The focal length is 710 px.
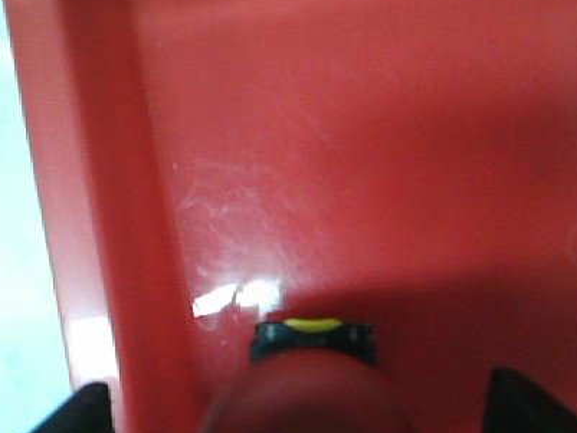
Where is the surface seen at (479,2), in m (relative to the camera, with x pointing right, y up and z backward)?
(0.052, 0.058, -0.194)

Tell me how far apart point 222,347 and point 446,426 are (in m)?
0.064

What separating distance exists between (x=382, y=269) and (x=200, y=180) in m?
0.055

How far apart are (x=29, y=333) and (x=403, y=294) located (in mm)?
105

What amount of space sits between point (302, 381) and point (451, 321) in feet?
0.276

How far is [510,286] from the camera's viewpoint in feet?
0.625

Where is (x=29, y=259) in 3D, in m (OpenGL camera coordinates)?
(-0.073, -0.012, -0.200)

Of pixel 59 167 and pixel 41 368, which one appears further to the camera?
pixel 41 368

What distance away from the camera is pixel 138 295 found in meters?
0.177

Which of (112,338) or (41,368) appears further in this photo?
(41,368)

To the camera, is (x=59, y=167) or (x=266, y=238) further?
(x=266, y=238)

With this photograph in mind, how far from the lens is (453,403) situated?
19.0 centimetres

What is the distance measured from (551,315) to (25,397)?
0.480ft

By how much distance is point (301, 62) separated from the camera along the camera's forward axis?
0.196 metres

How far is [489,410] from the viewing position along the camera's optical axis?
0.368 feet

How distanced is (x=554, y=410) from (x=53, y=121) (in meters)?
0.127

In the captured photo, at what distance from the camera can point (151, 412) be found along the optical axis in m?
0.173

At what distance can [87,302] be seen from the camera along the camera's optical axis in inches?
6.57

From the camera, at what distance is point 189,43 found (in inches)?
7.78

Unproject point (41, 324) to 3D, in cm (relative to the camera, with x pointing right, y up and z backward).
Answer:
(-6.9, -3.0, -19.9)

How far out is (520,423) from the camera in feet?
0.319
